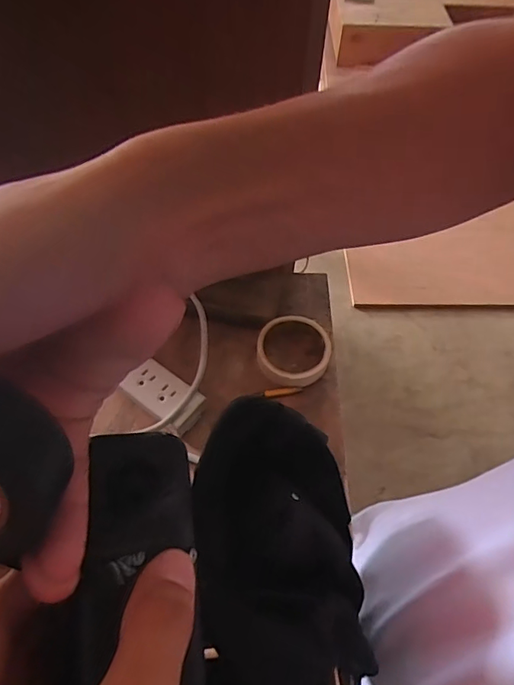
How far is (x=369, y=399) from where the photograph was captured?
1.488 m

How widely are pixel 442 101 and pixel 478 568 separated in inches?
9.51

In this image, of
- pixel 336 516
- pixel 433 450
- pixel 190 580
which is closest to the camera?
pixel 190 580

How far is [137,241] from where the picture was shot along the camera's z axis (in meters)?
0.150

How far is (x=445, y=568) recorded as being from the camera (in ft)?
0.918

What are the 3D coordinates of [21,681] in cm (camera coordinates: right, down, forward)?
(-8.0, 11.5, 15.7)

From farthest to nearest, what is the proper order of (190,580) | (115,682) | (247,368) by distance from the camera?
(247,368)
(190,580)
(115,682)

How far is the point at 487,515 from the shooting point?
0.903ft

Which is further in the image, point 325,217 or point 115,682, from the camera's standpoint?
point 325,217

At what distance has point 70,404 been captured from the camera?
0.562ft

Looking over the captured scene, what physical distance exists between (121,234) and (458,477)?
1.478m

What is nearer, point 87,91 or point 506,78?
point 506,78

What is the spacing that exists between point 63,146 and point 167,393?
0.422 metres

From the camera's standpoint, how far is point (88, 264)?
144mm

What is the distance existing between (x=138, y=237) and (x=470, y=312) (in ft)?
5.743

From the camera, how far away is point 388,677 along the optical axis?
30.6 cm

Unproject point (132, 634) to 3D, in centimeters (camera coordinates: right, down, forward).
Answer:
(-3.9, 9.2, 14.6)

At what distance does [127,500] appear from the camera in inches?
7.07

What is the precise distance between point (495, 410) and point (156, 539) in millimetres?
1568

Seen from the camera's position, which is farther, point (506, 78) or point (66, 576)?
point (506, 78)

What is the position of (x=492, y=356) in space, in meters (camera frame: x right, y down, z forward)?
(0.825, 0.051, 1.623)

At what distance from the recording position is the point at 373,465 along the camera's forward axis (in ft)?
4.529

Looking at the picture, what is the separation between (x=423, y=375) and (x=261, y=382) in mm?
1148
